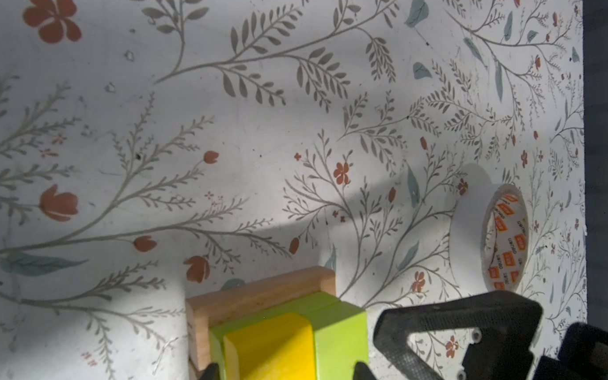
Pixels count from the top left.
| camera range to the yellow block at column 274, row 374 | 10 cm |
| the tape roll at column 499, row 239 distance to camera | 30 cm |
| the point at column 381, row 370 observed depth | 20 cm |
